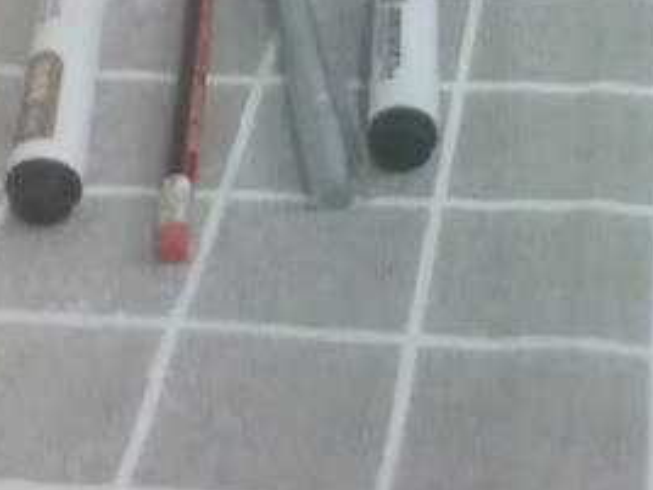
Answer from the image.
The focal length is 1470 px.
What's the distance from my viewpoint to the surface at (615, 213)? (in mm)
304
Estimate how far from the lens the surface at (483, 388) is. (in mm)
276
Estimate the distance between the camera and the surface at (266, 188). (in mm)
322
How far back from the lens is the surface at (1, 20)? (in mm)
379
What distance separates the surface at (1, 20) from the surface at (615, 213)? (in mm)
169
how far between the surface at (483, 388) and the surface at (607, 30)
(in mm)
112
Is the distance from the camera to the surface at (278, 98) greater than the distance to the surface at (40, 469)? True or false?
true
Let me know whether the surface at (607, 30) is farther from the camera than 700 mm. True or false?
false
